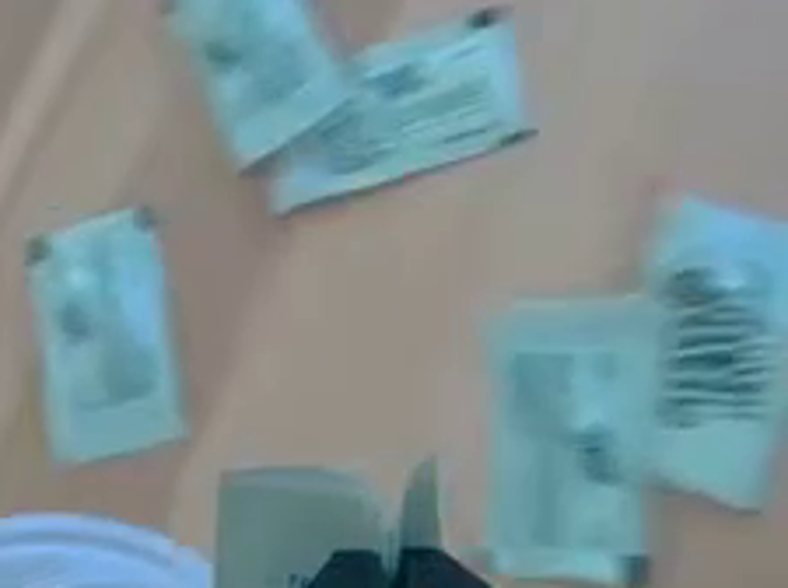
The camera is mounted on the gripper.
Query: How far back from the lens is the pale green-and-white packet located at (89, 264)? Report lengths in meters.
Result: Depth: 0.291 m.
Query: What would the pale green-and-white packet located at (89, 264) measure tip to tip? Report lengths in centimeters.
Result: Best guess, 6.1 cm.
